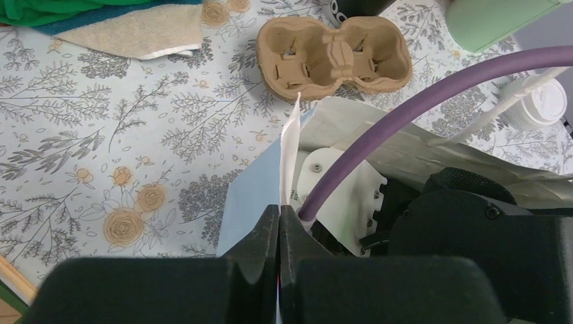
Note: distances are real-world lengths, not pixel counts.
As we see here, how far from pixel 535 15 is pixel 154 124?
55.3 centimetres

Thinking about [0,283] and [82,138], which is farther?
[82,138]

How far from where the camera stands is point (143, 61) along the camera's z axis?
385 millimetres

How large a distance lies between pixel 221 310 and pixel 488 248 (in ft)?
0.38

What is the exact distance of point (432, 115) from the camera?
1.676 ft

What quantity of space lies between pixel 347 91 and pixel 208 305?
462mm

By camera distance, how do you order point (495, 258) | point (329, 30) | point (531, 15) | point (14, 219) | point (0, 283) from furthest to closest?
point (531, 15)
point (329, 30)
point (14, 219)
point (0, 283)
point (495, 258)

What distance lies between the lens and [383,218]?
0.711ft

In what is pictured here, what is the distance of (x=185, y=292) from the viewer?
3.2cm

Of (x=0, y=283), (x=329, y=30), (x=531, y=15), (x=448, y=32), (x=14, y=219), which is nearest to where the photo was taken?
(x=0, y=283)

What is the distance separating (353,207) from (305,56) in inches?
11.53

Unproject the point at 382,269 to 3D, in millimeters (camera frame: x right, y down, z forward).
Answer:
(10, 11, 34)

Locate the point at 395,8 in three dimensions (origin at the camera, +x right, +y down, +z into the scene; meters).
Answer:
(0.179, -0.253, 0.530)

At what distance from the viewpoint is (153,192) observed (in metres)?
0.36

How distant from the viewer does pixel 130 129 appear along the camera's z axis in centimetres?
36.5

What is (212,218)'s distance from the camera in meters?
0.38

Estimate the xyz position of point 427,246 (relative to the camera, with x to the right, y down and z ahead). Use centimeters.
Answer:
(5.9, 3.5, 13.4)

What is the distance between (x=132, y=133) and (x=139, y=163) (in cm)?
3.6

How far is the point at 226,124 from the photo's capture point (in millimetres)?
402

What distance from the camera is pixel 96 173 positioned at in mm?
346

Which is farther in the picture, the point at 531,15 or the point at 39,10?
the point at 531,15

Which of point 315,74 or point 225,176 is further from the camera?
point 315,74

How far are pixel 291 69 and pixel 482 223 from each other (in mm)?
353
